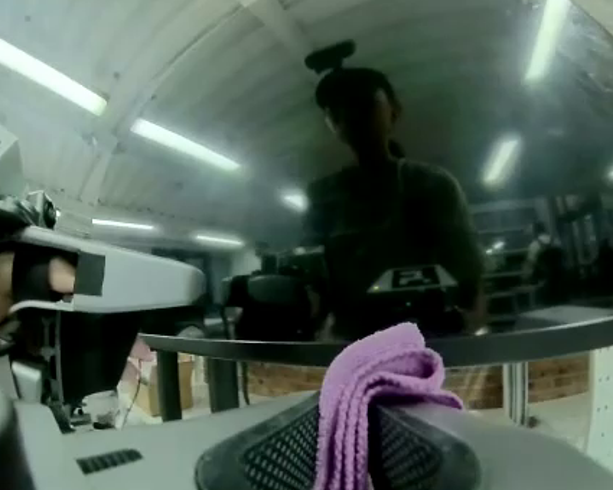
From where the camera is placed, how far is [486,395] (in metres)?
0.585

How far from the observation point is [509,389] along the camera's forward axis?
0.532 meters

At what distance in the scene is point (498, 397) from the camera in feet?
1.823

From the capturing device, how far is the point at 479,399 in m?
0.585

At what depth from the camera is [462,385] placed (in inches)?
26.17

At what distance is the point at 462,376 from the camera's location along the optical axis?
0.691 metres

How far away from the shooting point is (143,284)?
106 millimetres
